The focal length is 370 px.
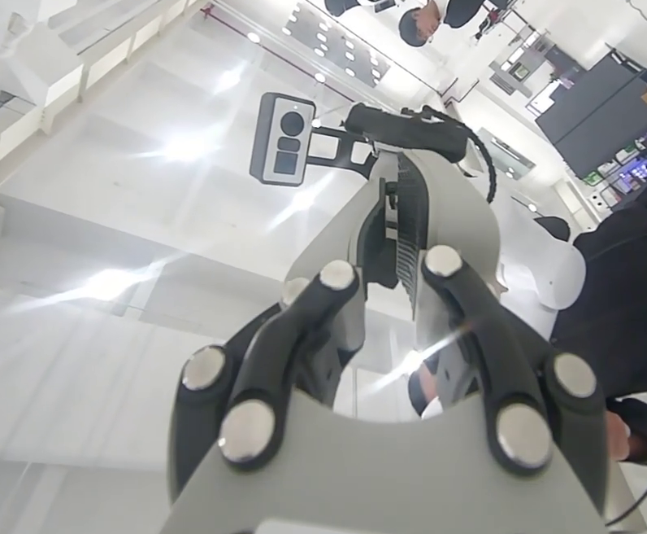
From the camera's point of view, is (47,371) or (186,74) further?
(186,74)

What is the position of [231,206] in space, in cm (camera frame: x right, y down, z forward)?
(-139.5, -100.8, 592.2)

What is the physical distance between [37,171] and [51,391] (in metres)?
2.622

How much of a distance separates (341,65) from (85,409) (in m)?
6.377

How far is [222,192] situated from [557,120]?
4.994 meters

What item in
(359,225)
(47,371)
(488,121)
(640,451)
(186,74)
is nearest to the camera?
(359,225)

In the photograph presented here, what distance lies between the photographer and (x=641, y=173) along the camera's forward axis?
343.7 cm

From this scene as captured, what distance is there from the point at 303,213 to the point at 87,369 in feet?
10.445

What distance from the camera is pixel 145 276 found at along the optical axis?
18.628ft

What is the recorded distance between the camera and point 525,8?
3716 millimetres

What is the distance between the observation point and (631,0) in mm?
2004

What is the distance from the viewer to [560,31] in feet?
11.714

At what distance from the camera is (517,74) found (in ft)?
15.461

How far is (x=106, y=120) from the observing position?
5.653m

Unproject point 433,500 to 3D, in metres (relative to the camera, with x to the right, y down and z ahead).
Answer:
(0.017, 0.032, 0.060)

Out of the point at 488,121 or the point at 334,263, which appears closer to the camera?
the point at 334,263

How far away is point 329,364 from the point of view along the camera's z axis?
0.295ft

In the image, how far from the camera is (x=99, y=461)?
489.8cm

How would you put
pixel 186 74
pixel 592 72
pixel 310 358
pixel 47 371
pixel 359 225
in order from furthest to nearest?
pixel 186 74 > pixel 47 371 > pixel 592 72 > pixel 359 225 > pixel 310 358

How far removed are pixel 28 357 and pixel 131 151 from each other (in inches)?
106.97

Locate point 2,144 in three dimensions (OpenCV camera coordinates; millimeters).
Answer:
(-3792, -1564, 4887)

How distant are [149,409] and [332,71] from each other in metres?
5.966

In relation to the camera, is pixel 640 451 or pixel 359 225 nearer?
pixel 359 225
